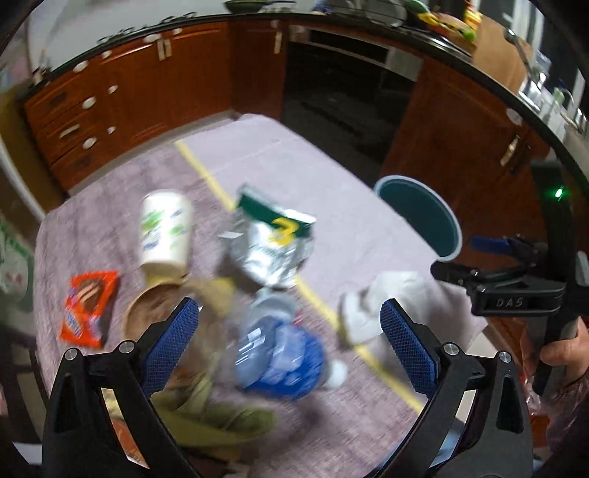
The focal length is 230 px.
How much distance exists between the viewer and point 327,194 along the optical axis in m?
0.339

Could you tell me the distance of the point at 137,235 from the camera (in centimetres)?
26.5

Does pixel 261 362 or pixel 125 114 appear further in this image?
pixel 125 114

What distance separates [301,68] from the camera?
77.6 cm

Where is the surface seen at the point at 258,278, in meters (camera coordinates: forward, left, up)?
(0.216, 0.029, -0.038)

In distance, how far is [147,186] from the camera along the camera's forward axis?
1.047ft

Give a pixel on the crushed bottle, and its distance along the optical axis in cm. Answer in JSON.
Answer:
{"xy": [279, 360], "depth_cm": 13.5}

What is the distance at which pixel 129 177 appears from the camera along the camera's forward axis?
33.0cm

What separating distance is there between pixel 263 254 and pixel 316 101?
0.869 metres

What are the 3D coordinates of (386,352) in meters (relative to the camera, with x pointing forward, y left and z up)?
(0.211, -0.108, -0.125)

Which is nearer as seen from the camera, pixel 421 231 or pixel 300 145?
pixel 300 145

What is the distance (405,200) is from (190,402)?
23.24 inches

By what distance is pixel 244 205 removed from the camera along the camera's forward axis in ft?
0.859

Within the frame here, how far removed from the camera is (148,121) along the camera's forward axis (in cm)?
102.0

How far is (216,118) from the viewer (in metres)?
1.351

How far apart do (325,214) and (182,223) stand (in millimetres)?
190

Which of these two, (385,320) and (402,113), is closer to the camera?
(385,320)

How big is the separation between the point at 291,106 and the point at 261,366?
1110mm
